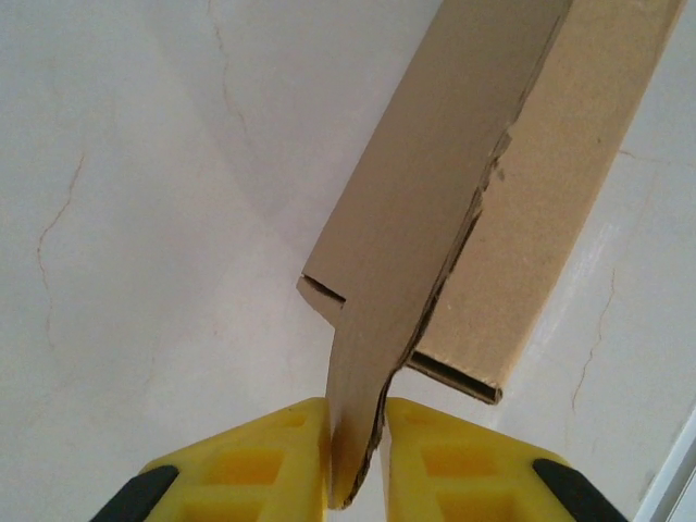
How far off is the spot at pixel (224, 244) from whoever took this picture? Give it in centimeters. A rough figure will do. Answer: 28 cm
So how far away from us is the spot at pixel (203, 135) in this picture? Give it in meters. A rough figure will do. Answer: 0.29 m
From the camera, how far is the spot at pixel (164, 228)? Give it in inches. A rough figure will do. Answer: 11 in
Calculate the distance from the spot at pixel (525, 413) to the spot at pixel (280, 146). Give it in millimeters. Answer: 234 mm
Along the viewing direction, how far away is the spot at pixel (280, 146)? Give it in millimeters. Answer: 285 mm
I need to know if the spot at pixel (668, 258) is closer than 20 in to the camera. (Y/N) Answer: Y
